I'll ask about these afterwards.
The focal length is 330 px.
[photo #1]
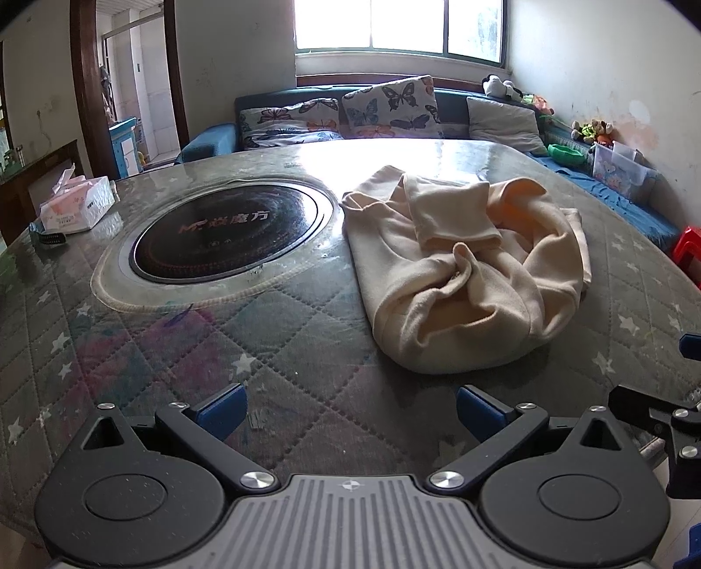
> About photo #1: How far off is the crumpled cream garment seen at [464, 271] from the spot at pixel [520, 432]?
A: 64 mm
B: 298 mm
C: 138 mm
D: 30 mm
C
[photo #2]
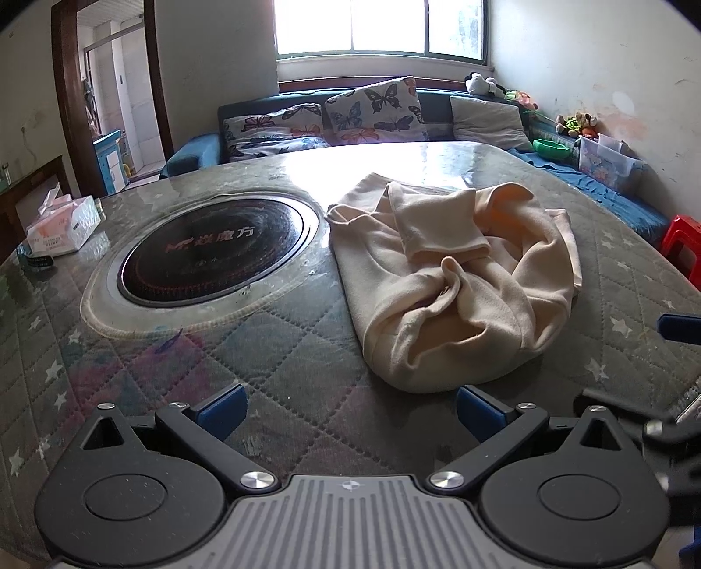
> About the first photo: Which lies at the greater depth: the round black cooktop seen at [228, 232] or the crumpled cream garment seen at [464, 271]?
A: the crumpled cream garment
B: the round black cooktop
B
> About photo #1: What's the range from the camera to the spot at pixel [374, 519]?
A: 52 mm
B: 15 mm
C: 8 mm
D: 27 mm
A
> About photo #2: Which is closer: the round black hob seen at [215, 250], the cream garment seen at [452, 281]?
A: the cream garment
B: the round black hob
A
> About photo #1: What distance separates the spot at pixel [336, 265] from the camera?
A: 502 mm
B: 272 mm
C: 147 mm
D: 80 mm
B
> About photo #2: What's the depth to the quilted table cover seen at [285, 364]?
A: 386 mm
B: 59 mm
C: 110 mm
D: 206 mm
D
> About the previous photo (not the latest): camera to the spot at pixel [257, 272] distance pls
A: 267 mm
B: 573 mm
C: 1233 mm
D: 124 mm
A
